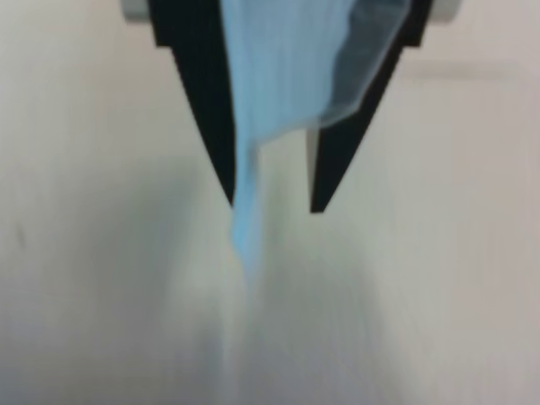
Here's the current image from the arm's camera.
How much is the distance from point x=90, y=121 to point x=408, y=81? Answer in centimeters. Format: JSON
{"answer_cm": 9.2}
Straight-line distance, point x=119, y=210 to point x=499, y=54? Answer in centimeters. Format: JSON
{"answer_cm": 12.8}
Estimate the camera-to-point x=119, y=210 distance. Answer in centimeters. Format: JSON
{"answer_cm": 15.0}
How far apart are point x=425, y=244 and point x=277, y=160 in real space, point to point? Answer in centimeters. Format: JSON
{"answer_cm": 4.3}
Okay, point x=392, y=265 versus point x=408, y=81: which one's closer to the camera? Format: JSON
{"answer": "point x=392, y=265"}
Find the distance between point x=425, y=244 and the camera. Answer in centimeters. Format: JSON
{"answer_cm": 15.5}
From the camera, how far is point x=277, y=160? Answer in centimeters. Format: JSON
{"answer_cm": 16.4}
